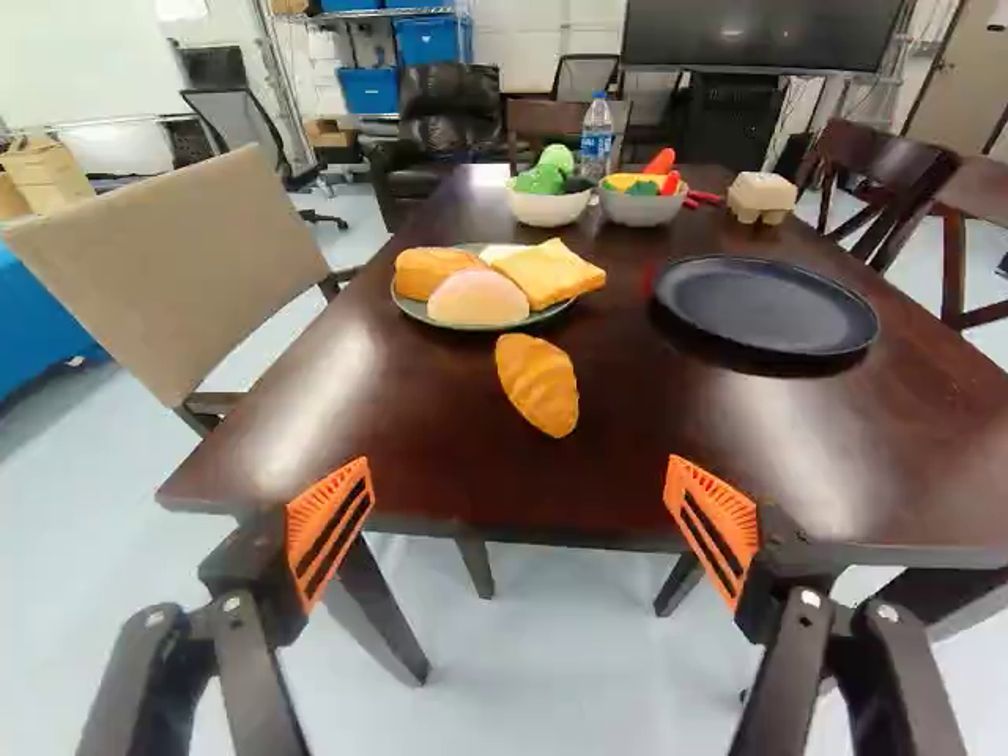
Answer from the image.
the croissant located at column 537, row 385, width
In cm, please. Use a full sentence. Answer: A gripper closing on the croissant located at column 537, row 385 needs an opening of about 7 cm.
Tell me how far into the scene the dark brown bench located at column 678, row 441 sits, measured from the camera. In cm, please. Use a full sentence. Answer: In camera coordinates, the dark brown bench located at column 678, row 441 has a depth of 32 cm.
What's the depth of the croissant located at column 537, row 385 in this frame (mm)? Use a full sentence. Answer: Seen from the camera, the croissant located at column 537, row 385 lies at a depth of 318 mm.
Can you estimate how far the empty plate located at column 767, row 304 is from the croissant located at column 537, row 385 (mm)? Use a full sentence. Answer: The straight-line distance between the croissant located at column 537, row 385 and the empty plate located at column 767, row 304 is 370 mm.
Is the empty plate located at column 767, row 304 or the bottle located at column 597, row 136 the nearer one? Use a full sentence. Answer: When the empty plate located at column 767, row 304 and the bottle located at column 597, row 136 are compared by distance to the camera, the closer is the empty plate.
